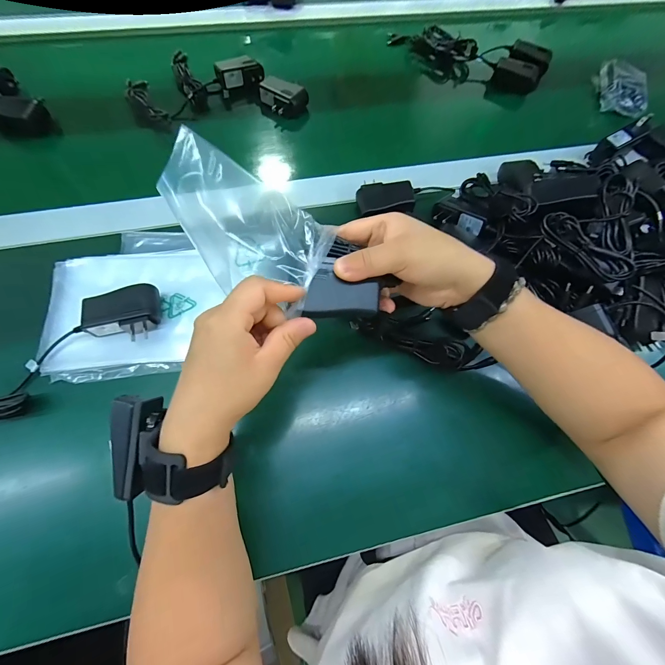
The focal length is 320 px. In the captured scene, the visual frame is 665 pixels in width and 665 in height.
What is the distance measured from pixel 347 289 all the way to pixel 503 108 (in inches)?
25.05

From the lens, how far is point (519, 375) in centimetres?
28.4

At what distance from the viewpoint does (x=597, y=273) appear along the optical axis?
1.084 feet

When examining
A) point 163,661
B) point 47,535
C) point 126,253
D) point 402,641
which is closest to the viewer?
point 402,641

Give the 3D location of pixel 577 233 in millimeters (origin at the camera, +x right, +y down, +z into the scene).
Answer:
(254, -102, 331)

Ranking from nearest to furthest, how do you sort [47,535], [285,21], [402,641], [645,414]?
[402,641] < [645,414] < [47,535] < [285,21]

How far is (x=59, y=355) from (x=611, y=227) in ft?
1.979

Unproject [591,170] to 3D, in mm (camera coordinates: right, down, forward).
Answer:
(343, -215, 422)

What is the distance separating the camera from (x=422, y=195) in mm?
437

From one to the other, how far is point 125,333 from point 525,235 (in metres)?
0.461

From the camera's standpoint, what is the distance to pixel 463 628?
197mm

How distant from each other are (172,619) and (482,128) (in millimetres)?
880

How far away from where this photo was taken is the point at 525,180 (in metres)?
0.449

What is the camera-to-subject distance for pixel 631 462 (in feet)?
0.808

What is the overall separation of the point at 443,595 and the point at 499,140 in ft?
2.544

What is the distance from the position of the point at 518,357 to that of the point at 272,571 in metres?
0.282

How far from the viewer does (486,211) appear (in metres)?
0.398

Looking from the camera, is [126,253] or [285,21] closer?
[126,253]

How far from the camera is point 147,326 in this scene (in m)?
0.345

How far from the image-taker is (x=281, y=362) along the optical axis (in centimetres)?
22.4

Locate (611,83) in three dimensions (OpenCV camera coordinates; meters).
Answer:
(0.495, -0.442, 0.566)

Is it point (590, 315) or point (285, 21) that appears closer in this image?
point (590, 315)

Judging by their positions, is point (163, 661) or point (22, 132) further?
point (22, 132)
